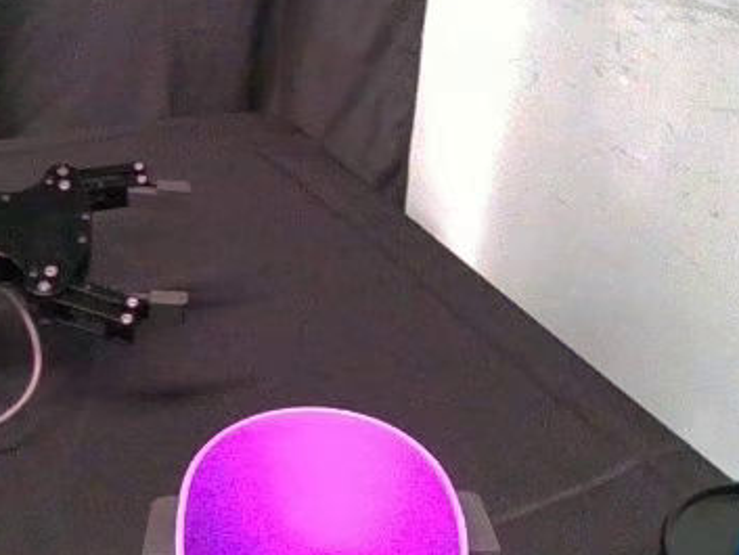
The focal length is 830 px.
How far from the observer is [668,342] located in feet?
2.842

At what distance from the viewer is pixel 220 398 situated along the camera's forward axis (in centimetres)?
48.2

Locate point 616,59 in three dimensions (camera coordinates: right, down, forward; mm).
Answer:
(243, -218, 855)

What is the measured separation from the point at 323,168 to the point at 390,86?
0.194 m

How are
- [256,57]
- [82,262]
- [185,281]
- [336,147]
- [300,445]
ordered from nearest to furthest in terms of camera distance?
[300,445] → [82,262] → [185,281] → [256,57] → [336,147]

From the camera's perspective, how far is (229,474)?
0.535ft

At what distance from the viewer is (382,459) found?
0.549ft

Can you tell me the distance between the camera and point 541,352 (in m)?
0.559

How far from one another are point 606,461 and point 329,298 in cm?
21.3

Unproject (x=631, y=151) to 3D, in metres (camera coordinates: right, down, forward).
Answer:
(0.257, -0.126, 0.860)

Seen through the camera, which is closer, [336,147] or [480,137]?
[336,147]

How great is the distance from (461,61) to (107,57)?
47.6 centimetres

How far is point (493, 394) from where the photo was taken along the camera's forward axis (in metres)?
0.514

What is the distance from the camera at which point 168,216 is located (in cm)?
67.1

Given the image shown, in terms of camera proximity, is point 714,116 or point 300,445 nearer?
point 300,445

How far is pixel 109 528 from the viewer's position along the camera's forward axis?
0.389 metres

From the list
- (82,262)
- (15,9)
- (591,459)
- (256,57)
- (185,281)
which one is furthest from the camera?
(256,57)

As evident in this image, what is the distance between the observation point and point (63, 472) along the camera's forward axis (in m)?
0.415

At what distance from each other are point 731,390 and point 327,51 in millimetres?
529

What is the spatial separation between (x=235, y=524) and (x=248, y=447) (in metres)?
0.017

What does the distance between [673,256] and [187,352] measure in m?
0.523

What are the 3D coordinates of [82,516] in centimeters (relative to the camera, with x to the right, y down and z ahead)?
(-14.1, 11.8, 39.3)

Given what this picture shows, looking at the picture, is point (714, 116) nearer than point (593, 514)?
No
